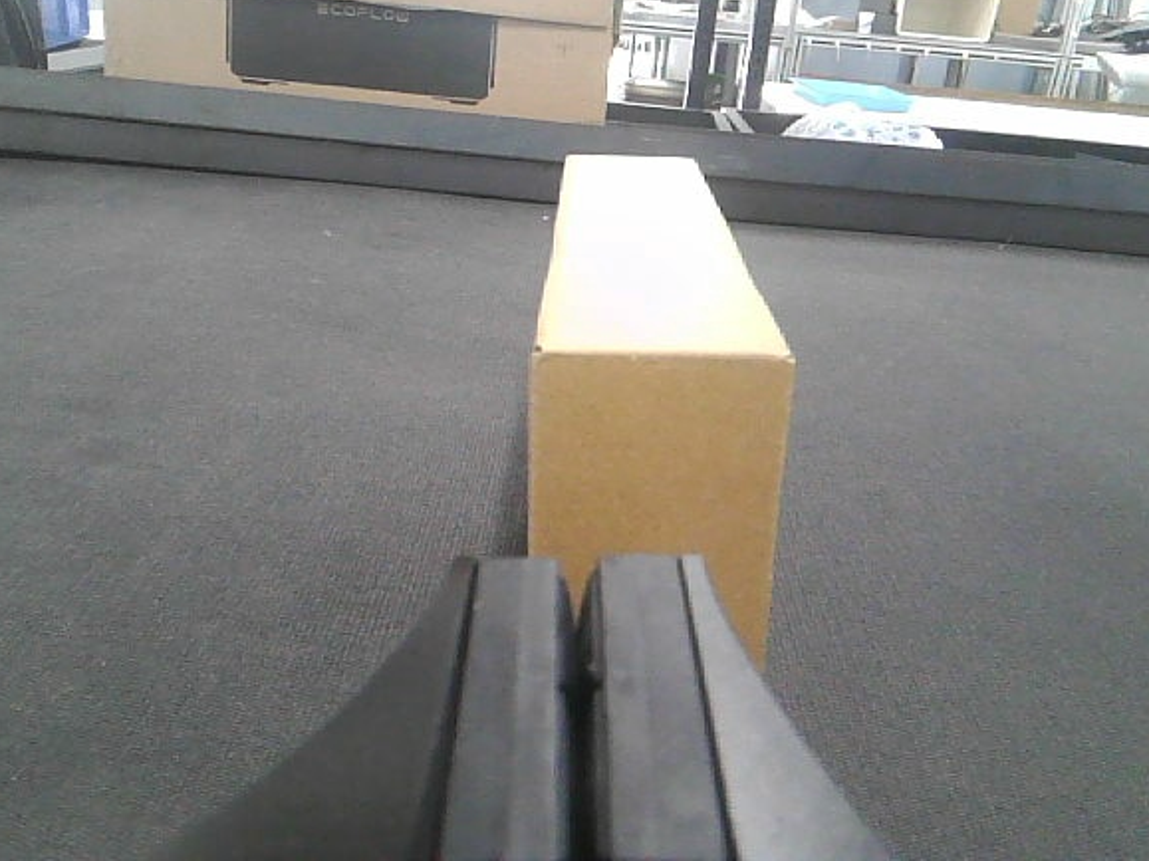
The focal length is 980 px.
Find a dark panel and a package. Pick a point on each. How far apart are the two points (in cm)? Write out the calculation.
Dark panel: at (360, 18), depth ≈ 93.4 cm
Package: at (659, 366), depth ≈ 20.9 cm
Offset across the image ≈ 37.4 cm
Depth offset = 93.4 - 20.9 = 72.5 cm
Straight-line distance = √(offset across the image² + depth offset²) = √(37.4² + 72.5²) = 81.6 cm
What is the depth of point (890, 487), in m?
0.475
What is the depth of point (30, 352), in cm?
54.4
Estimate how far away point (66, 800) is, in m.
0.270
